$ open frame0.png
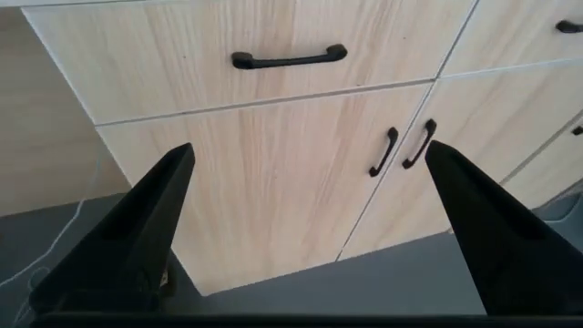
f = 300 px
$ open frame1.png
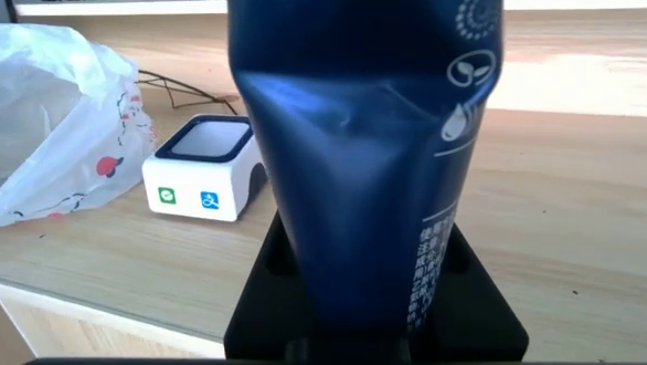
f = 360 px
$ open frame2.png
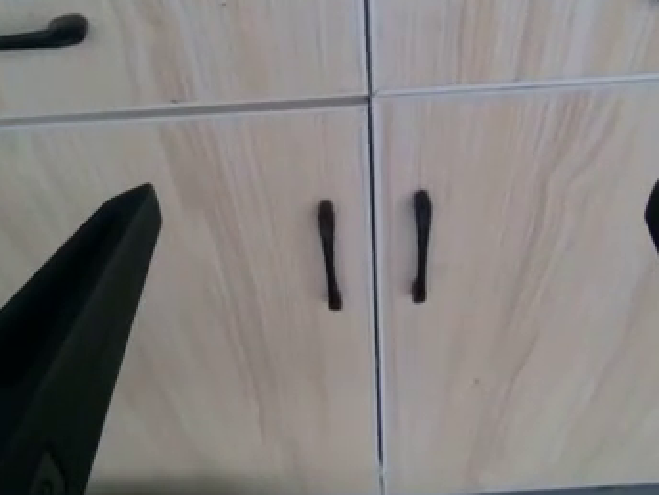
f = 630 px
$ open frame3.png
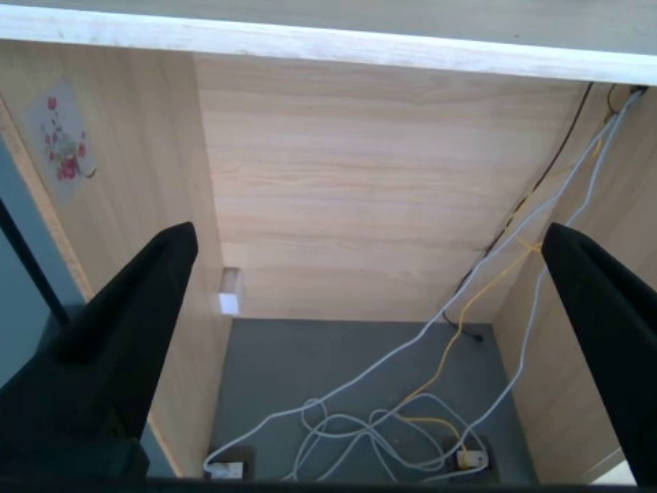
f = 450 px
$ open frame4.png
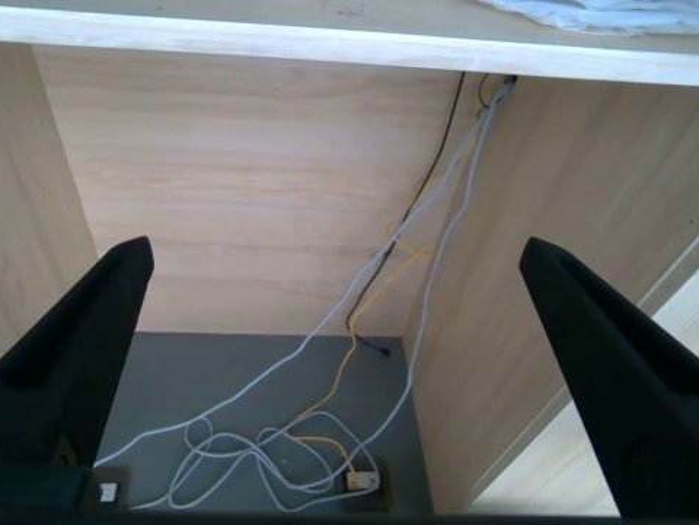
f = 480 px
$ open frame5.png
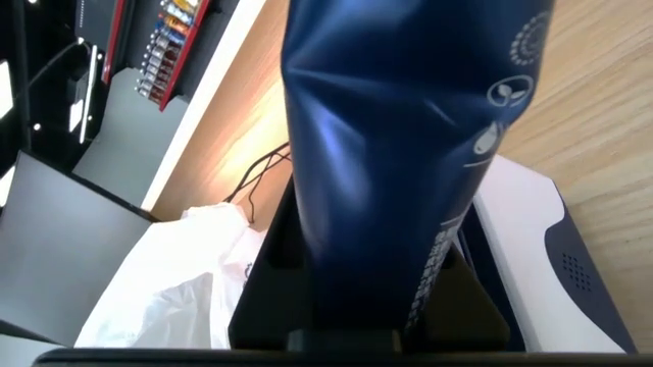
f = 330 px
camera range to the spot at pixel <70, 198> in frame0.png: 1.18 metres
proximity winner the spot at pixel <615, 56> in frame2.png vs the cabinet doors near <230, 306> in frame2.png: the spot at pixel <615, 56> in frame2.png
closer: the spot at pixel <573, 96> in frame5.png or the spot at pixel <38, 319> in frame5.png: the spot at pixel <573, 96> in frame5.png
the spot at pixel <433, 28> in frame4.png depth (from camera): 0.24 metres
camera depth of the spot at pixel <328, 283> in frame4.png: 1.21 metres
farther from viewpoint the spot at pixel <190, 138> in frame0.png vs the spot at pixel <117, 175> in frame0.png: the spot at pixel <117, 175> in frame0.png
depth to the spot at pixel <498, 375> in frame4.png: 0.85 metres
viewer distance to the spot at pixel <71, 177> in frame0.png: 1.10 metres
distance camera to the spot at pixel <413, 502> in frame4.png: 1.12 metres
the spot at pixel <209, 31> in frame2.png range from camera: 0.31 metres
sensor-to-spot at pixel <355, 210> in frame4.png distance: 1.06 metres
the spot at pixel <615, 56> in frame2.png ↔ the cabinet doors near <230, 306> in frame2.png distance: 0.33 metres
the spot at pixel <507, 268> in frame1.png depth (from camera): 0.27 metres
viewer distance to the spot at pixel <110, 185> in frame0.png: 1.20 metres
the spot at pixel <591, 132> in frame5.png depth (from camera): 0.18 metres
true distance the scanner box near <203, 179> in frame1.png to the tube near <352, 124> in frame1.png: 0.30 metres
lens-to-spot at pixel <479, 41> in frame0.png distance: 0.37 metres
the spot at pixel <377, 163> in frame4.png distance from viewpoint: 0.97 metres
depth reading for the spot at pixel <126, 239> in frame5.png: 0.68 metres
